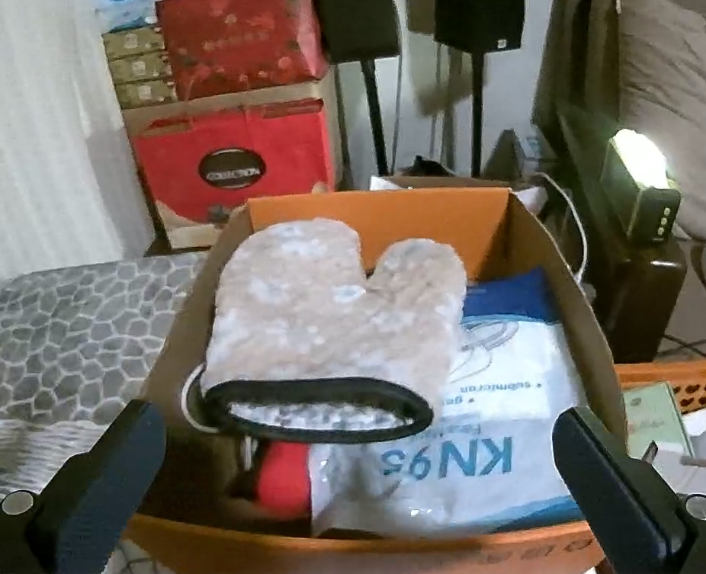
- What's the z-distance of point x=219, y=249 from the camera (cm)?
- around 35.8 centimeters
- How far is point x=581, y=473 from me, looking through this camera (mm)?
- around 88 millimeters
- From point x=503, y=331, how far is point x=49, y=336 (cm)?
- around 44.2 centimeters
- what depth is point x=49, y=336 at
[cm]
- around 42.7 centimeters
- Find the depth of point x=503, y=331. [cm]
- around 29.4 centimeters
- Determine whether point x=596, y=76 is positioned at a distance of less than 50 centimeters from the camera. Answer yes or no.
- no
